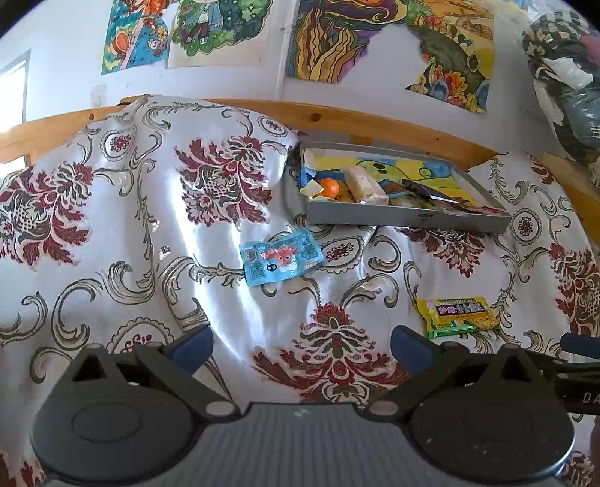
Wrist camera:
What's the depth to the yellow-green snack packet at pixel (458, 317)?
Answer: The yellow-green snack packet at pixel (458, 317) sits about 0.284 m away.
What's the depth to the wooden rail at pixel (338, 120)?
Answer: The wooden rail at pixel (338, 120) sits about 0.541 m away.
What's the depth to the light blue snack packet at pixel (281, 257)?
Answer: The light blue snack packet at pixel (281, 257) sits about 0.312 m away.
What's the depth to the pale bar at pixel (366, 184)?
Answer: The pale bar at pixel (366, 184) sits about 0.391 m away.
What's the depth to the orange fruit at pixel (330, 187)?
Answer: The orange fruit at pixel (330, 187) sits about 0.375 m away.
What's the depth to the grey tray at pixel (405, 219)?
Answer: The grey tray at pixel (405, 219) sits about 0.367 m away.
